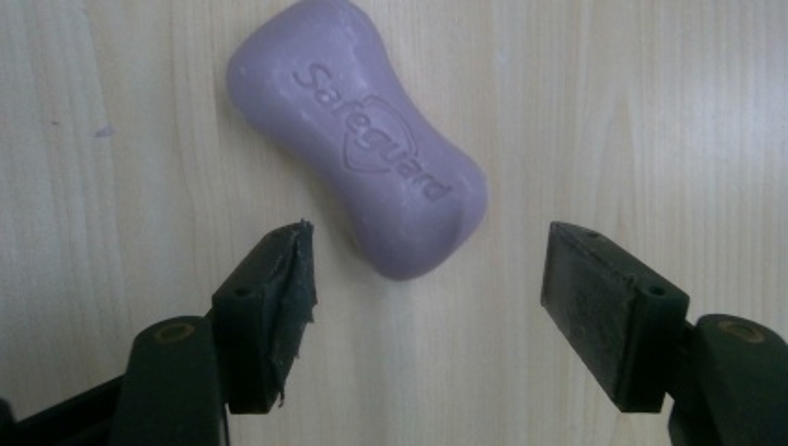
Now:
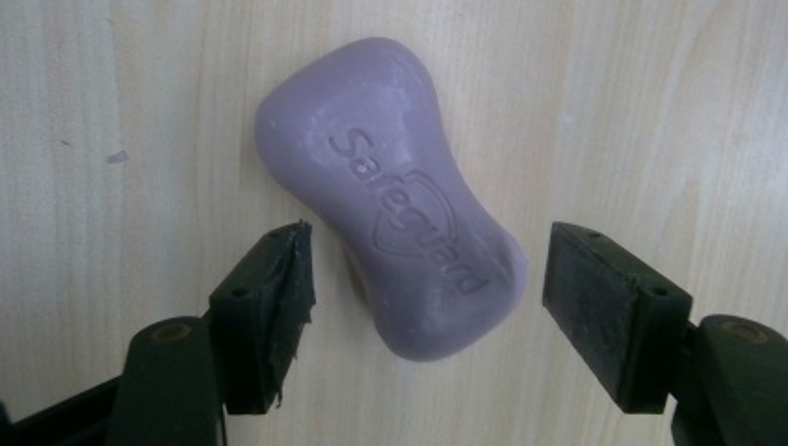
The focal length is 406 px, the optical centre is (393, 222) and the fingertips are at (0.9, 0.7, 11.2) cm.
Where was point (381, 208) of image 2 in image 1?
[347, 131]
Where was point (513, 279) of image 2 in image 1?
[473, 188]
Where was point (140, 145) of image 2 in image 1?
[124, 119]
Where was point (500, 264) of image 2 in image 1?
[460, 174]
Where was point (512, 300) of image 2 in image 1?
[476, 206]
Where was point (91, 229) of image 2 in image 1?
[88, 200]
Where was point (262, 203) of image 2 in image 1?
[243, 161]
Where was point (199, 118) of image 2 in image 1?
[175, 88]
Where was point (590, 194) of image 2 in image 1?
[533, 124]
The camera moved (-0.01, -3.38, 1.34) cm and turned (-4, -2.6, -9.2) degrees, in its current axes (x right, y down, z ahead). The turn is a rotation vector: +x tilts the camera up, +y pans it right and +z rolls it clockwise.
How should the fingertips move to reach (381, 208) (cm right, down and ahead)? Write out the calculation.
Match in image 1: (347, 131)
Lens distortion: small
With the camera's turn undone = (347, 131) rotated by (4, 2.6, 9.2) degrees = (382, 96)
Shift in y = 96 - 208 = -112 px
Pixels from centre = 96 - 222 = -126 px
Depth = (focal length * move down - pixels from centre * move ahead) / shift = (406 * (-3.38) - (-126) * 1.34) / (-112) = (-1372.28 - (-168.84)) / (-112) = -1203.44 / (-112) = 10.7 cm
Right of the camera = (x - centre x) * depth / focal length = (381 - 393) * 10.7 / 406 = -0.3 cm
Down from the camera = (y - centre y) * depth / focal length = (208 - 222) * 10.7 / 406 = -0.4 cm
From the fingertips = (right, down, depth) - fingertips = (-0.3, -0.4, 10.7) - (0.9, 0.7, 11.2) = (-1.2, -1.1, -0.5) cm
Would the fingertips close on that exact spot? maybe
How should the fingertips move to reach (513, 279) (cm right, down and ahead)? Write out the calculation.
Match in image 1: (473, 188)
Lens distortion: small
With the camera's turn undone = (473, 188) rotated by (4, 2.6, 9.2) degrees = (500, 174)
Shift in y = 174 - 279 = -105 px
Pixels from centre = 174 - 222 = -48 px
Depth = (focal length * move down - pixels from centre * move ahead) / shift = (406 * (-3.38) - (-48) * 1.34) / (-105) = (-1372.28 - (-64.32)) / (-105) = -1307.96 / (-105) = 12.5 cm
Right of the camera = (x - centre x) * depth / focal length = (513 - 393) * 12.5 / 406 = 3.7 cm
Down from the camera = (y - centre y) * depth / focal length = (279 - 222) * 12.5 / 406 = 1.8 cm
From the fingertips = (right, down, depth) - fingertips = (3.7, 1.8, 12.5) - (0.9, 0.7, 11.2) = (2.8, 1.1, 1.3) cm
Would the fingertips close on that exact spot? maybe
